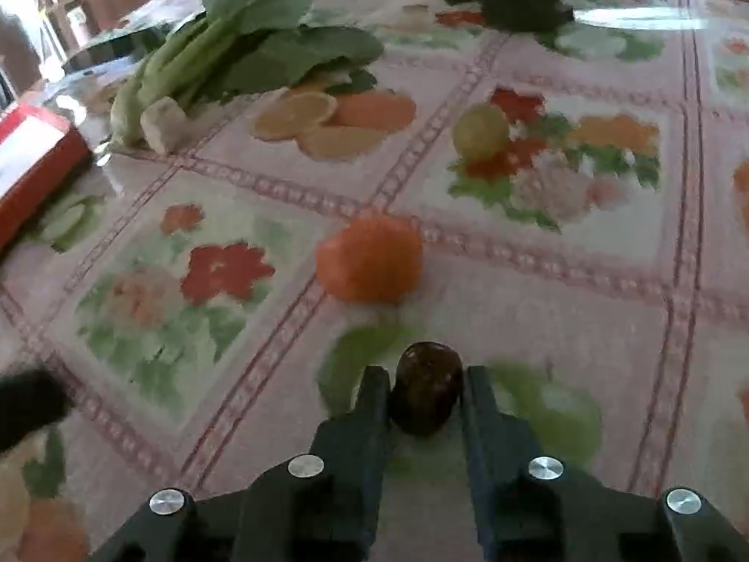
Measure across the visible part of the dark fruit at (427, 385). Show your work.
Physical size ≈ 2.6 cm
Endpoints: (414, 436), (439, 342)
Apparent size = sqrt((439 - 414)^2 + (436 - 342)^2) = 97 px
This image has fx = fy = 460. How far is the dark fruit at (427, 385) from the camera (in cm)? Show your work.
Distance from the camera = focal length * physical size / apparent size = 460 * 2.6 / 97 = 12.3 cm
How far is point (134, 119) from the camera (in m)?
0.224
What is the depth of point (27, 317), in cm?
16.7
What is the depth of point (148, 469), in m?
0.121
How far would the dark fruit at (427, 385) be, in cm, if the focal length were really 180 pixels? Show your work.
Distance from the camera = focal length * physical size / apparent size = 180 * 2.6 / 97 = 4.8 cm
